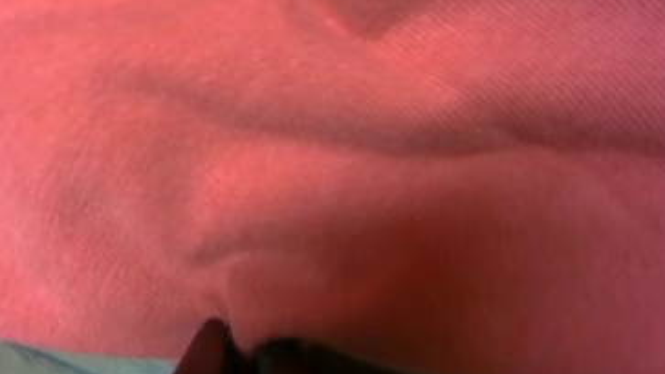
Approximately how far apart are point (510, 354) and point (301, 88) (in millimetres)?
47

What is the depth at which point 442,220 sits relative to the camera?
0.284 feet

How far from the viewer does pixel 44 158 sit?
92mm

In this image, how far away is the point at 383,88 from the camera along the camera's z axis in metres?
0.084

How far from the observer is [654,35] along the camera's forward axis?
7.8 cm

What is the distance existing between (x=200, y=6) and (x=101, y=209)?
3.5 cm

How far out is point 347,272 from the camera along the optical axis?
0.088 metres

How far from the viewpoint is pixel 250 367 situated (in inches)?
3.57

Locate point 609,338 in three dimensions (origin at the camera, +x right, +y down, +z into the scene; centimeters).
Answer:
(3.6, 2.0, 8.7)

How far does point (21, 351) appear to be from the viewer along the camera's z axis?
103mm

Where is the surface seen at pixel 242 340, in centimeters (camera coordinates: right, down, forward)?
(-1.4, 2.3, 9.1)

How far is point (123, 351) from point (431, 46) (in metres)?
0.068

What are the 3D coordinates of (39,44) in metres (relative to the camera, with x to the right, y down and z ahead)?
(-0.049, -0.024, 0.093)

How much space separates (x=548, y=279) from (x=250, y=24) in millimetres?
54

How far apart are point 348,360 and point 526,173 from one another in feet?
0.126

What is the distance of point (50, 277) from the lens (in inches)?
3.70

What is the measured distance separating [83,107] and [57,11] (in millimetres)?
17

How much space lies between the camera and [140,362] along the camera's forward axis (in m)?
0.101
